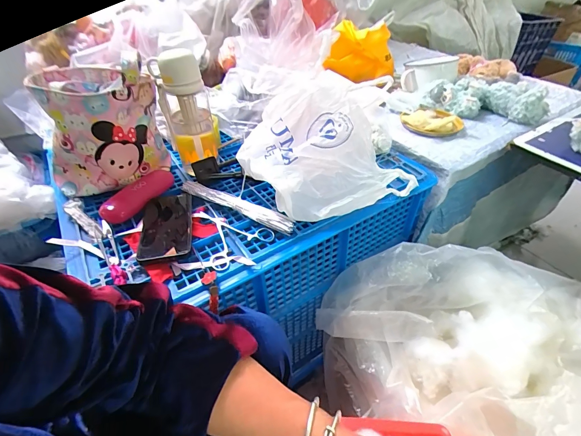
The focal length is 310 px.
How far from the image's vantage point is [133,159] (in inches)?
22.62

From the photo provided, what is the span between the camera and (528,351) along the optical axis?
48.9 centimetres

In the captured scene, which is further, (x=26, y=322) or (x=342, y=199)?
(x=342, y=199)

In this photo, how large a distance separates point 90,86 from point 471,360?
75.4cm

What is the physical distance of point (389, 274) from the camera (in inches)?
20.99

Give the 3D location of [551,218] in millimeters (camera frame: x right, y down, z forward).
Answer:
(999, 2, 1198)

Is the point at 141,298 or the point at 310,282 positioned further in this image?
the point at 310,282

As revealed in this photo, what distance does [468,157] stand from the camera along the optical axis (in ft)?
2.194

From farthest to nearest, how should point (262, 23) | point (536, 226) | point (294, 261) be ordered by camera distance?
1. point (536, 226)
2. point (262, 23)
3. point (294, 261)

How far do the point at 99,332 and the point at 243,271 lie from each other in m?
0.212

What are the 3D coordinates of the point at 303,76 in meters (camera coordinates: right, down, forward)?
(0.022, -0.253, 0.560)

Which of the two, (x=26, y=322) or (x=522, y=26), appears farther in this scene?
(x=522, y=26)

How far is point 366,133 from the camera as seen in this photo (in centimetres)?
51.6

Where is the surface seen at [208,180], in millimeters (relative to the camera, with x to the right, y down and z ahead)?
(-168, -77, 644)

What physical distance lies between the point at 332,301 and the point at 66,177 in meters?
0.546

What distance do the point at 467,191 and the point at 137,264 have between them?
68.2 cm

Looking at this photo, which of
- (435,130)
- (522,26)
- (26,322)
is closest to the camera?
(26,322)

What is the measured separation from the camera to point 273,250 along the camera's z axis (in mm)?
493

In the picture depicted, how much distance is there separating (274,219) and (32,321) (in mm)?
340

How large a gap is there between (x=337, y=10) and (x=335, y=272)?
0.911 metres

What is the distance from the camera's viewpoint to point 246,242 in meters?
0.515

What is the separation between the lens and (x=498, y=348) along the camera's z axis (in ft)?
1.601

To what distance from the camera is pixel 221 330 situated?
1.086 feet
